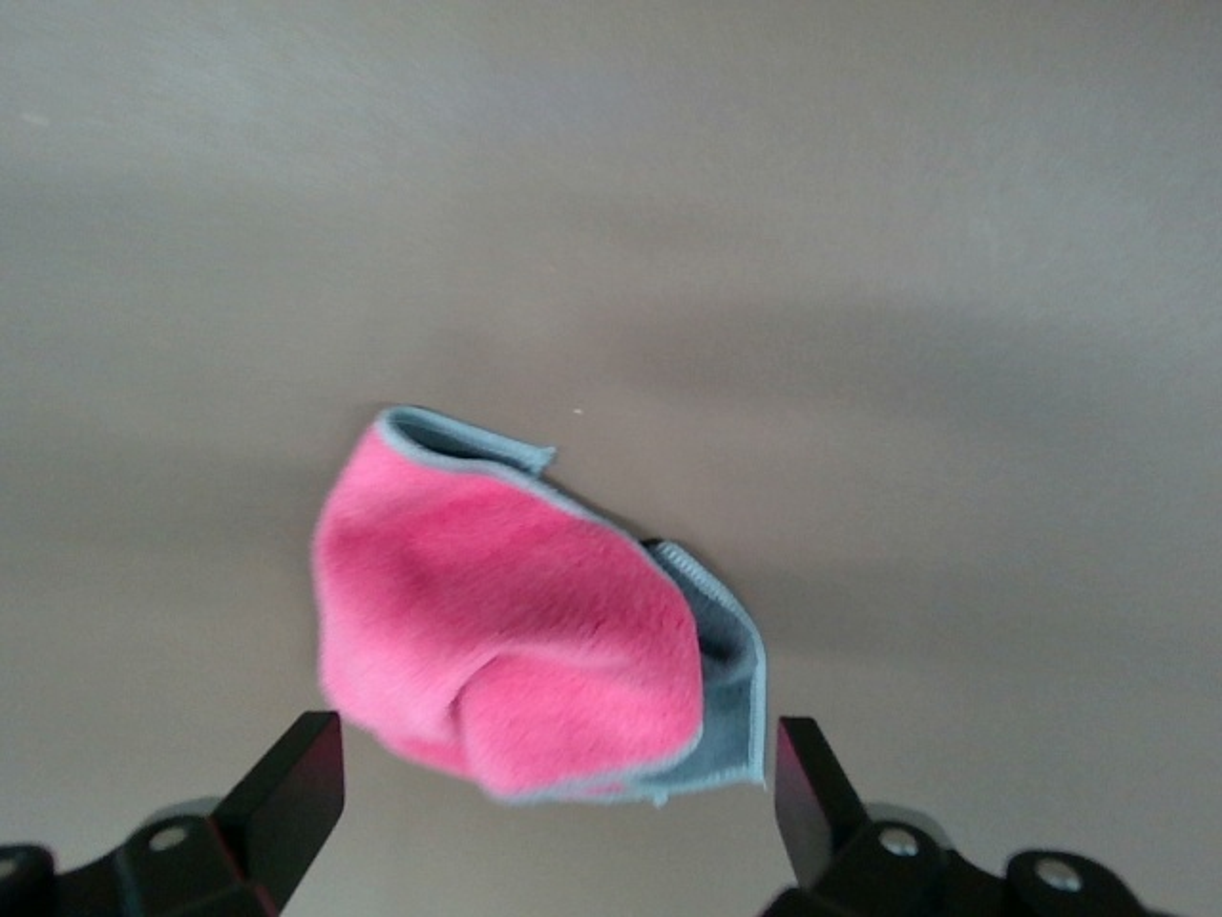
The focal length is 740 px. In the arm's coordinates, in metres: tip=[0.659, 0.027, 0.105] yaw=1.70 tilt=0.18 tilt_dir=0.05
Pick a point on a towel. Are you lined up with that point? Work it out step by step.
Towel: pixel (531, 654)
Going straight down, the gripper lands at: (580, 595)
Offset right in the picture ≈ -0.015 m
Offset up in the picture ≈ -0.013 m
Picture right, in the arm's axes = (cos(yaw), sin(yaw)) = (cos(1.70), sin(1.70)) = (-0.129, 0.992)
Picture up, in the arm's axes = (-sin(yaw), cos(yaw)) = (-0.992, -0.129)
Move = offset right × picture right + offset up × picture up = -0.015 × (-0.129, 0.992) + (-0.013) × (-0.992, -0.129) = (0.015, -0.013) m
Goal = tip + move = (0.659, 0.027) + (0.015, -0.013) = (0.674, 0.014) m
Distance to move = √(0.015² + (-0.013)²) = 0.01985 m
Lined up (within 0.02 m)? 0.01985 < 0.02, so yes
